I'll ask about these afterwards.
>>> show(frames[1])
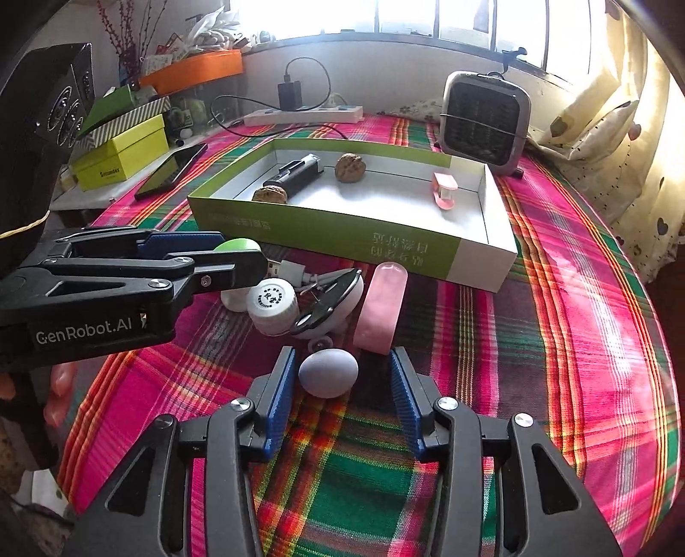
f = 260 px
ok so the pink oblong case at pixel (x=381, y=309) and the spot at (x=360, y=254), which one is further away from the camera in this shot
The farther one is the spot at (x=360, y=254).
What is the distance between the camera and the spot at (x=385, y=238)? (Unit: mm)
Roughly 150 mm from the viewpoint.
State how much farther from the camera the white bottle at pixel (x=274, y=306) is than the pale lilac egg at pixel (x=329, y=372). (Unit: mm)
25 mm, approximately.
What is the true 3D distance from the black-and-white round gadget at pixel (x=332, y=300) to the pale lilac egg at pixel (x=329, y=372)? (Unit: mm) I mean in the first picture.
It comes to 31 mm.
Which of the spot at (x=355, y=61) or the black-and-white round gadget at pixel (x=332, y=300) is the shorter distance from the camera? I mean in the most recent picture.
The black-and-white round gadget at pixel (x=332, y=300).
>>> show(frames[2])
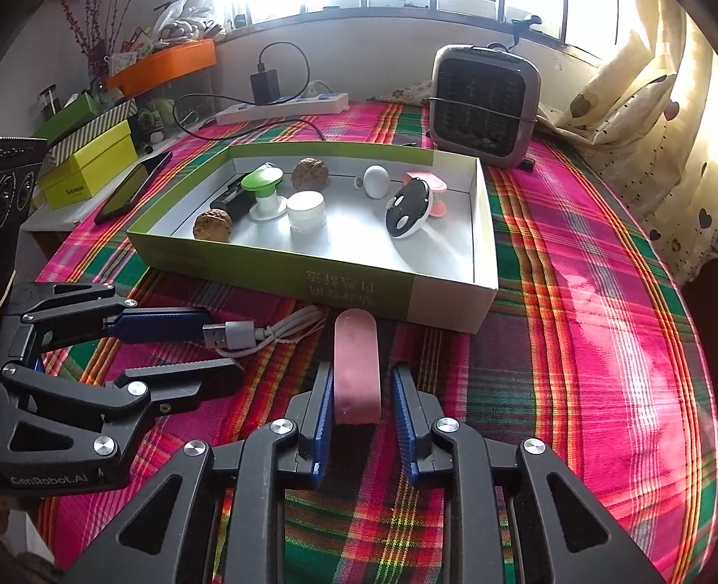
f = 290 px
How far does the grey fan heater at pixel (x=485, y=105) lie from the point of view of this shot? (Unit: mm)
I'd say 227 mm.
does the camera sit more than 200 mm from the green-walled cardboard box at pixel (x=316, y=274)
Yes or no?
No
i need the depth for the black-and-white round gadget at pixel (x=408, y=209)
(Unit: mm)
Around 175 mm.
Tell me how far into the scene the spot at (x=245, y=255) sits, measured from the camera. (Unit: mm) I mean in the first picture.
117 mm, roughly.
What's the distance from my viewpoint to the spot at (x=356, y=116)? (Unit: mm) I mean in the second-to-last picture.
The depth is 428 mm.
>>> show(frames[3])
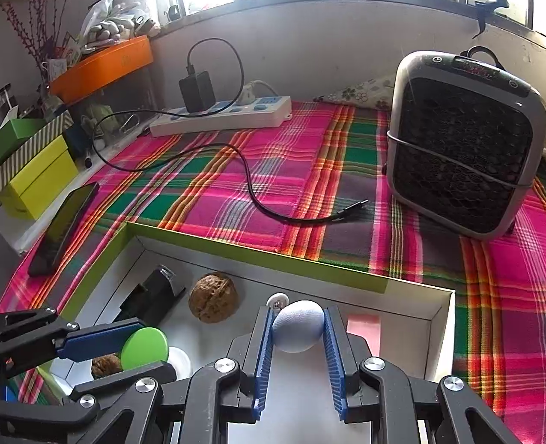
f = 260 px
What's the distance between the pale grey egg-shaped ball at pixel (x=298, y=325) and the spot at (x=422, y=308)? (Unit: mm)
Best guess: 78 mm.
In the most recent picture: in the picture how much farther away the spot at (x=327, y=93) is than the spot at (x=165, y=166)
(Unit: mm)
108 mm more distance.
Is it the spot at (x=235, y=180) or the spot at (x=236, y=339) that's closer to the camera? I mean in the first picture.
The spot at (x=236, y=339) is in front.
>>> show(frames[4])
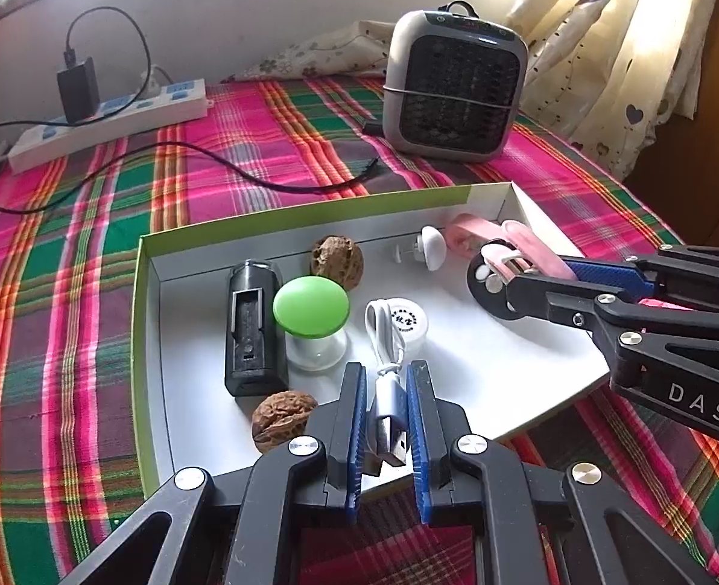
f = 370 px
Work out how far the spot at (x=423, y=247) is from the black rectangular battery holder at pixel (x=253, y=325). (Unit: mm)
The distance is about 104 mm.
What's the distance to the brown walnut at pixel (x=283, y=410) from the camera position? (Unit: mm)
Looks like 132 mm.
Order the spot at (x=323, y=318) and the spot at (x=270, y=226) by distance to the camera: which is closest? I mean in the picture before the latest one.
I'd say the spot at (x=323, y=318).
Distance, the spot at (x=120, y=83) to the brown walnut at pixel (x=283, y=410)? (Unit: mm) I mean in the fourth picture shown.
roughly 525 mm
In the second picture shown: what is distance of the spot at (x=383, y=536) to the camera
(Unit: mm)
Approximately 81 mm.
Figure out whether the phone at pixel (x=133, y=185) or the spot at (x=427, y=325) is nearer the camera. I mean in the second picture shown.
Closer: the spot at (x=427, y=325)
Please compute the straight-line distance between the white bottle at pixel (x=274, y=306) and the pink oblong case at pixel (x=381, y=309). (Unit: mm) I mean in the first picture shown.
Approximately 52 mm.
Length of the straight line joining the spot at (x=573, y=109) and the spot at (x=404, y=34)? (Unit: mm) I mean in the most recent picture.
I'd say 575 mm.
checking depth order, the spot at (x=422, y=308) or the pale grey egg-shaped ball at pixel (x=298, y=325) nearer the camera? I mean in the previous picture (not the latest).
The pale grey egg-shaped ball at pixel (x=298, y=325), I think.
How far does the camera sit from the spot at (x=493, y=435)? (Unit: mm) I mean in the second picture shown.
105 mm or so.
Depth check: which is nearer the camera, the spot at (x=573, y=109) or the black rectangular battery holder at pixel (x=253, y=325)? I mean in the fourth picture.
The nearer one is the black rectangular battery holder at pixel (x=253, y=325).
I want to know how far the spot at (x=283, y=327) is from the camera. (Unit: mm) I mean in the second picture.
The camera is 141 mm from the spot at (x=283, y=327).
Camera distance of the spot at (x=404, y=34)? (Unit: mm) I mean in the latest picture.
The depth is 238 mm.
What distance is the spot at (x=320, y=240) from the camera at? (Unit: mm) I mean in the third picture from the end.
About 189 mm.
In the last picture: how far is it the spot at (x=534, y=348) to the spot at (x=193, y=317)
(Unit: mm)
My estimate is 185 mm.
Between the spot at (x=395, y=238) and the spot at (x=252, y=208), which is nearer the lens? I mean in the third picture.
The spot at (x=395, y=238) is closer to the camera.
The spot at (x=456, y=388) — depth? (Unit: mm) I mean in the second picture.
The depth is 122 mm.
